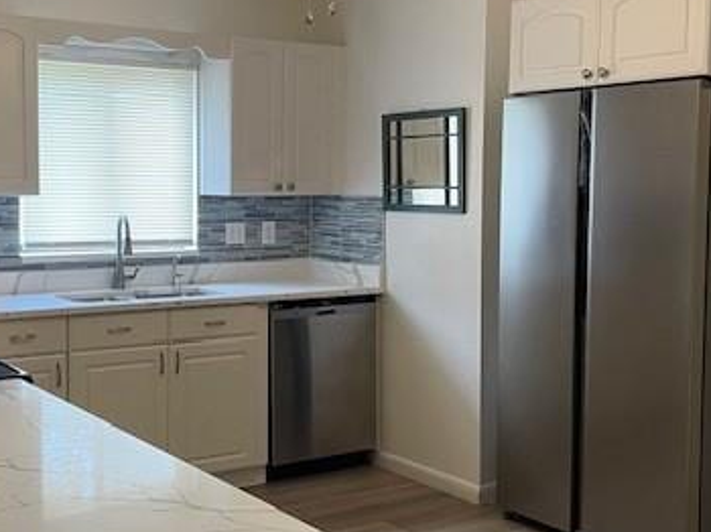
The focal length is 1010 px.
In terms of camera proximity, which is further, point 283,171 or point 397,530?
point 283,171

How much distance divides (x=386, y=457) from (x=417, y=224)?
1.14m

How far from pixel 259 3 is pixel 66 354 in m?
2.06

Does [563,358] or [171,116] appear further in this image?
[171,116]

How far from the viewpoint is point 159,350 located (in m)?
4.21

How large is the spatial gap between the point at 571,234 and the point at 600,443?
2.51ft

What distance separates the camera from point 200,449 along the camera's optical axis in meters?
4.36

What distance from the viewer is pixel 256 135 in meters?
4.81

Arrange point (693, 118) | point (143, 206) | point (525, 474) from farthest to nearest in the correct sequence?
point (143, 206) > point (525, 474) > point (693, 118)

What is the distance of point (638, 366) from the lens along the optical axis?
11.8 ft

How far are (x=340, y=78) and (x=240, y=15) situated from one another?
582mm

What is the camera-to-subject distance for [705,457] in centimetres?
353

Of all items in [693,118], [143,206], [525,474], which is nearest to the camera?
[693,118]

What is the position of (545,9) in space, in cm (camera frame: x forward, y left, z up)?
(391, -72, 98)

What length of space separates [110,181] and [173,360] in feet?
3.32

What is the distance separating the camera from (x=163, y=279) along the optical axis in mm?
4820

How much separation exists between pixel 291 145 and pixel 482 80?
1087 millimetres

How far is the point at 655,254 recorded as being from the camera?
3.51 metres

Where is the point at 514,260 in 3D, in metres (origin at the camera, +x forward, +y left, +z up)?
(3.98, -0.61, 0.02)

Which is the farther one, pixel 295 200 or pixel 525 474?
pixel 295 200

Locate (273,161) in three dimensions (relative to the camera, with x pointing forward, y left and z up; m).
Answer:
(4.87, 0.40, 0.51)

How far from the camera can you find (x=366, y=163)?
4919 millimetres

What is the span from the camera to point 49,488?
61.6 inches
